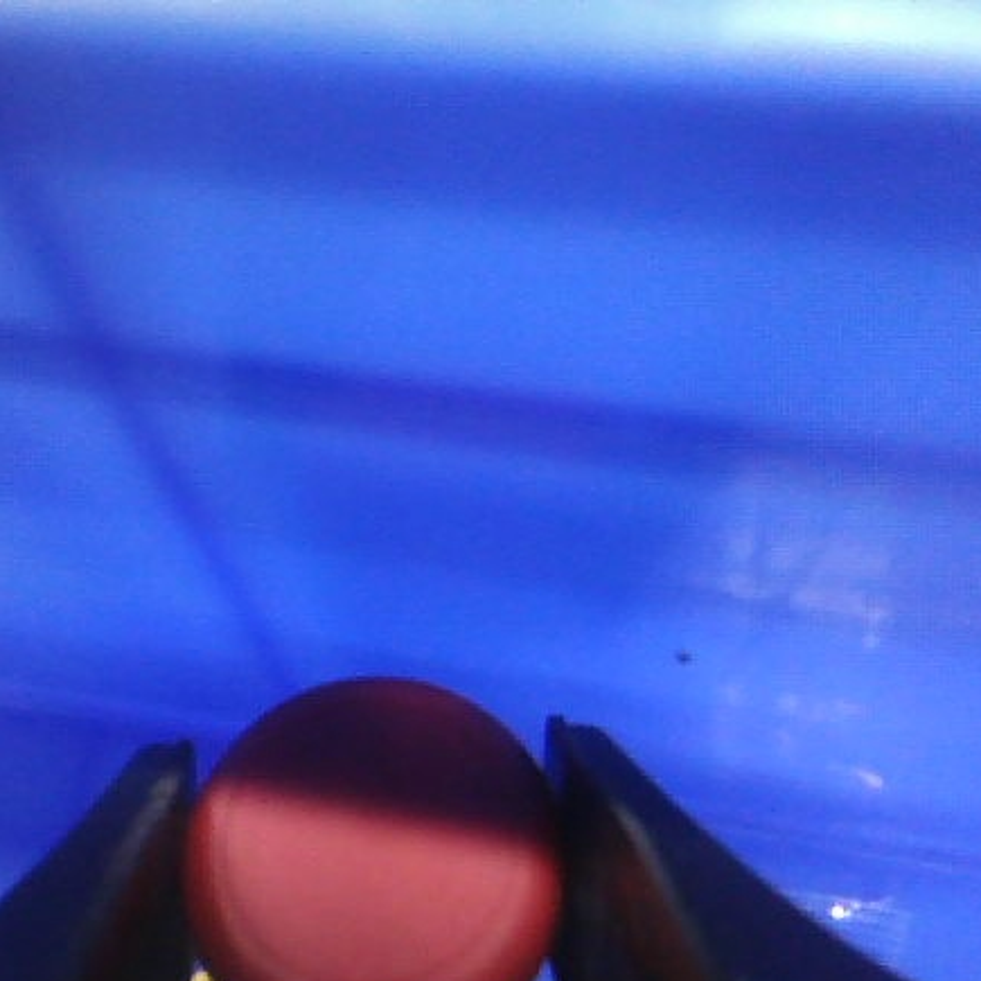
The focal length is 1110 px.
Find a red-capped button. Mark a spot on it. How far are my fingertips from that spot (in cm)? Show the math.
Where the fingertips would meet: pixel (377, 820), depth ≈ 11.7 cm
Red-capped button: pixel (373, 873), depth ≈ 10.5 cm
Ahead = object depth - fingertip depth = 10.5 - 11.7 = -1.2 cm
Right of the fingertips ≈ -0.1 cm
Down from the fingertips ≈ 0.2 cm
Straight-line distance = sqrt(ahead^2 + right^2 + down^2) = sqrt((-1.2)^2 + (-0.1)^2 + 0.2^2) = 1.2 cm
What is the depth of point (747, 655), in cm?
11.4
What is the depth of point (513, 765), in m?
0.110
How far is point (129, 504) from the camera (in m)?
0.112
